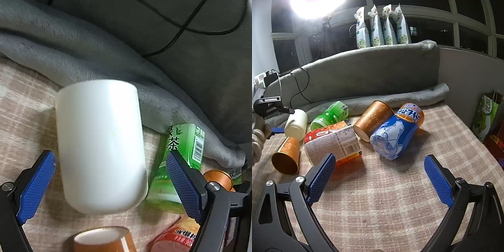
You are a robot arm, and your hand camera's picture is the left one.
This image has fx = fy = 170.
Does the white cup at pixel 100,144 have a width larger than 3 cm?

yep

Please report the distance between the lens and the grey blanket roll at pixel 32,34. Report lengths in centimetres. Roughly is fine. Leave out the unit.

13

